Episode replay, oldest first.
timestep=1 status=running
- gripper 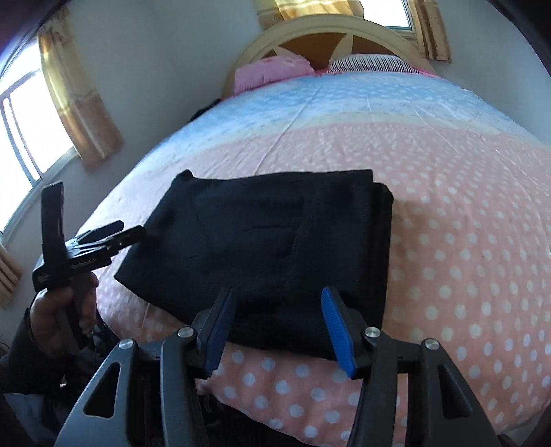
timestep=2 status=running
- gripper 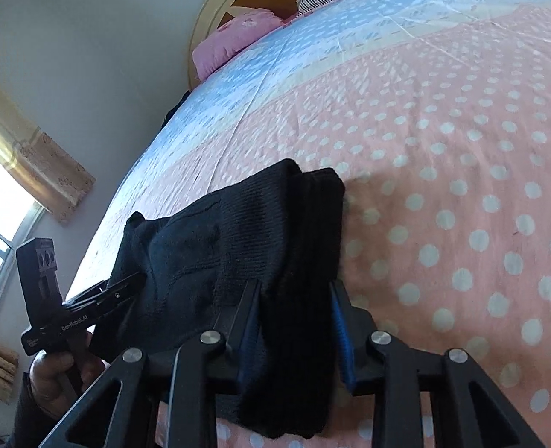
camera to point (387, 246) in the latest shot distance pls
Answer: About 12 centimetres.
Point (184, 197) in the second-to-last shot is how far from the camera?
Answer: The depth is 25 centimetres.
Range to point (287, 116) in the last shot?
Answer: Looks like 30 centimetres.
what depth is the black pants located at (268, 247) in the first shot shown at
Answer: Around 16 centimetres.
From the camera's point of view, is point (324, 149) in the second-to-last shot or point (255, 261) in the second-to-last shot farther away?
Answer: Point (324, 149) in the second-to-last shot, by depth.
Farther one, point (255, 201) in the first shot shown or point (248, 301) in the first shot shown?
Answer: Looks like point (255, 201) in the first shot shown.
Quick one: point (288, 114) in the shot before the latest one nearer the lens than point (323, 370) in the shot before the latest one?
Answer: No.
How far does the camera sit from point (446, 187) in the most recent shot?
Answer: Point (446, 187) in the most recent shot sits about 11 centimetres away.
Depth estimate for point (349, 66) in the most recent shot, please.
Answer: I'd say 30 centimetres.
